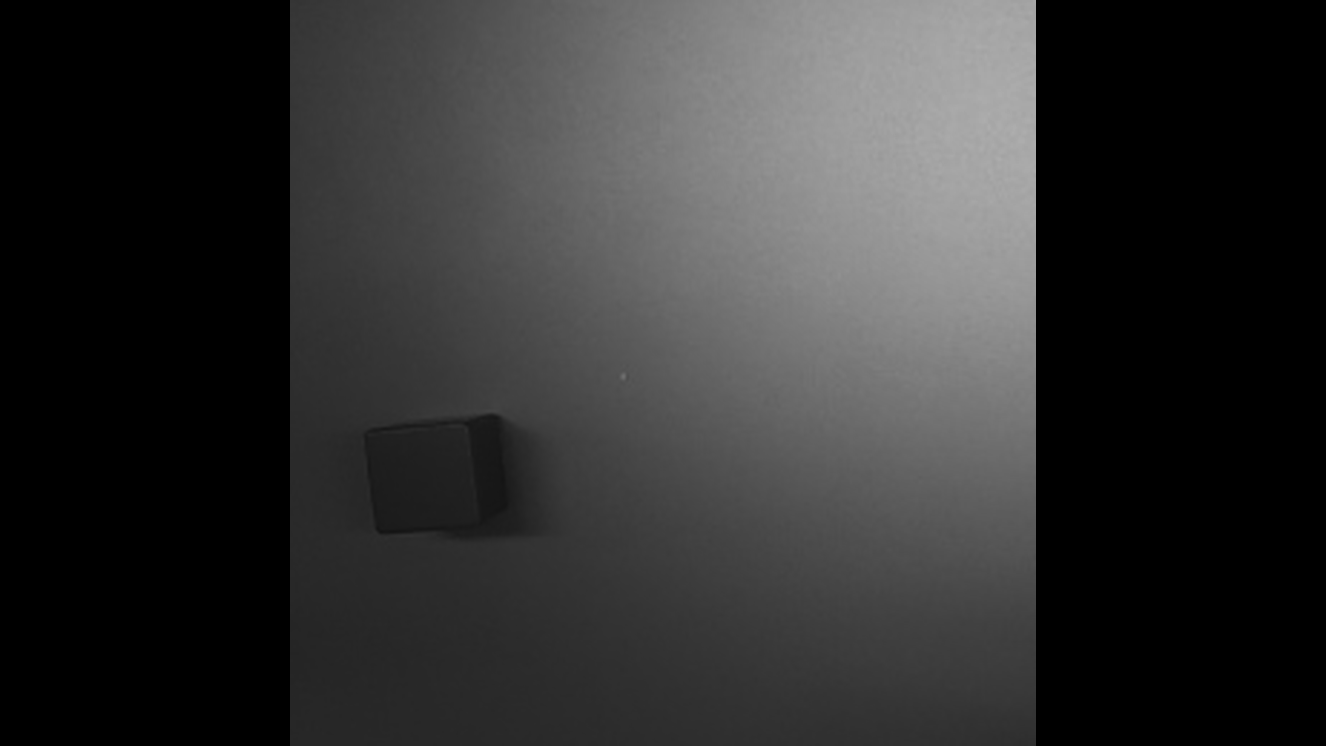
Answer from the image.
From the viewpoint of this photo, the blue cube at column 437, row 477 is 502 mm away.
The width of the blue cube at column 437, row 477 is 66 mm.
